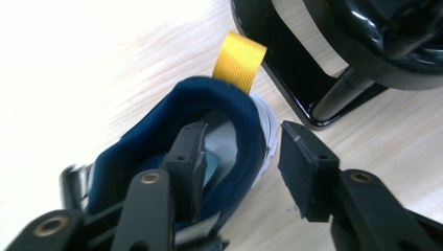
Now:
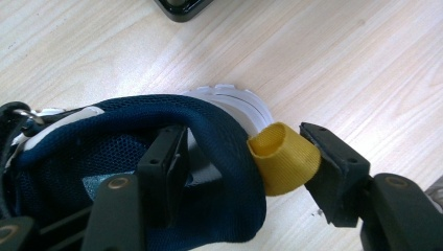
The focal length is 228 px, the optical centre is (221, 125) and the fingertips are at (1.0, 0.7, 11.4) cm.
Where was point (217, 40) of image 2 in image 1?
[346, 149]
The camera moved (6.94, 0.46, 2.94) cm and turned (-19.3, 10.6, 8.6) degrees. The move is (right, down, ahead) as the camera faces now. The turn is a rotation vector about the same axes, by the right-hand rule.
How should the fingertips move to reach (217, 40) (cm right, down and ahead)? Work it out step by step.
In image 1: (346, 149)
Lens distortion: small
With the camera's turn undone = (346, 149) rotated by (19.3, -10.6, -8.6) degrees = (295, 57)
Disparity in x = 295 - 217 = 78 px
Pixels from centre = 295 - 221 = 74 px
Depth = (focal length · move right - pixels from centre · move ahead) / disparity = (228 · 6.94 - 74 · 2.94) / 78 = (1582.32 - 217.56) / 78 = 1364.76 / 78 = 17.5 cm
Right of the camera = (x - centre x) · depth / focal length = (217 - 221) · 17.5 / 228 = -0.3 cm
Down from the camera = (y - centre y) · depth / focal length = (40 - 125) · 17.5 / 228 = -6.5 cm
Offset = (right, down, depth) - fingertips = (-0.3, -6.5, 17.5) - (1.0, 0.7, 11.4) = (-1.3, -7.2, 6.1) cm
Between the fingers? no
